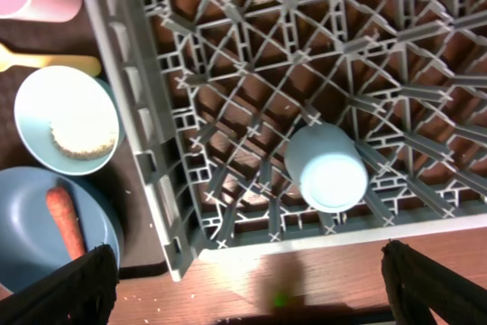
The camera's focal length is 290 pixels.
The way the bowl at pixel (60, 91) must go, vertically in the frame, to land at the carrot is down.
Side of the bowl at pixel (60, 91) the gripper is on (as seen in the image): right
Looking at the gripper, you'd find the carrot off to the left in this shot.
